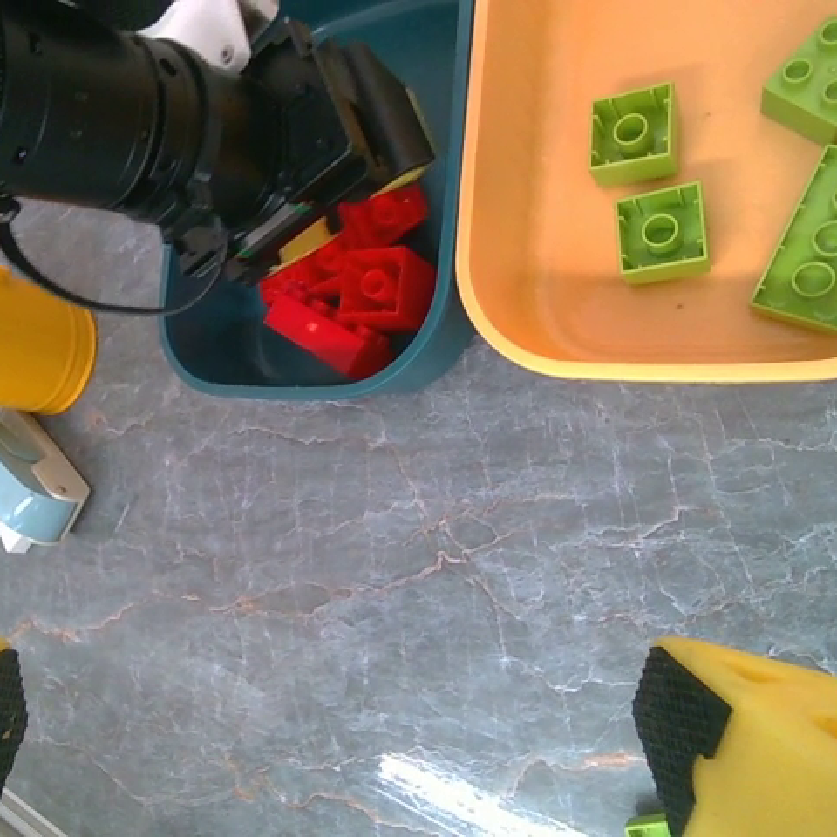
If the camera turned away from the green brick near (820, 95) by mistake, from which edge of the view would the green brick near (820, 95) leave, right or left?

Right.

Looking at this photo directly, which side of the picture is the orange container near (550, 300) on, left or right?

Right.

